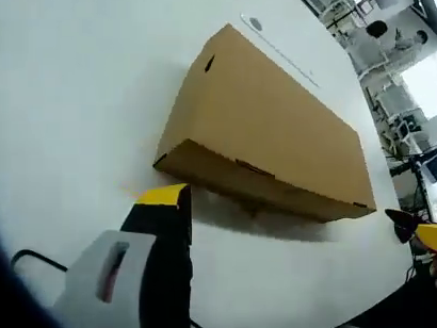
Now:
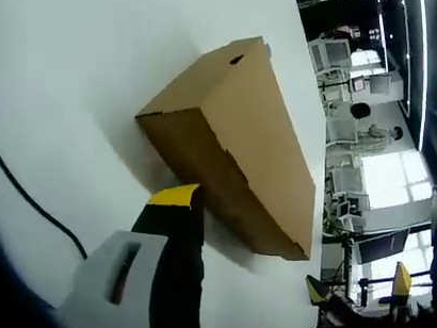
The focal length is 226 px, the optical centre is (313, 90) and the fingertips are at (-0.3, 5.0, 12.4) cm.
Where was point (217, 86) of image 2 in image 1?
[200, 105]
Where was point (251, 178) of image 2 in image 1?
[276, 172]
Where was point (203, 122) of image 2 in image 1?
[200, 148]
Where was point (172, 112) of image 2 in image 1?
[172, 151]
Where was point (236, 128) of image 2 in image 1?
[238, 132]
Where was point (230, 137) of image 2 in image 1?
[237, 145]
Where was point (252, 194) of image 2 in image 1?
[286, 184]
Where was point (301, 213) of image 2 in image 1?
[350, 173]
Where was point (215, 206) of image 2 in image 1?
[264, 203]
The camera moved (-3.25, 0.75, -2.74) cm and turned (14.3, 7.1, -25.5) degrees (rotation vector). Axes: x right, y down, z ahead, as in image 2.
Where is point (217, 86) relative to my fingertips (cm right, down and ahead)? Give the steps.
Match in image 1: (200, 105)
Lens distortion: too large to triangulate
Depth by eye ≈ 16.2 cm
Right of the camera ≈ -7.3 cm
Down from the camera ≈ -0.3 cm
Offset = (right, down, depth) - fingertips = (-7.3, -0.3, 16.2) - (-0.3, 5.0, 12.4) = (-7.0, -5.3, 3.8) cm
Between the fingers? no
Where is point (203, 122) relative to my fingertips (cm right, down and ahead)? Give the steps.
Match in image 1: (200, 148)
Lens distortion: too large to triangulate
Depth by eye ≈ 14.4 cm
Right of the camera ≈ -7.7 cm
Down from the camera ≈ 2.2 cm
Offset = (right, down, depth) - fingertips = (-7.7, 2.2, 14.4) - (-0.3, 5.0, 12.4) = (-7.4, -2.8, 2.0) cm
Between the fingers? no
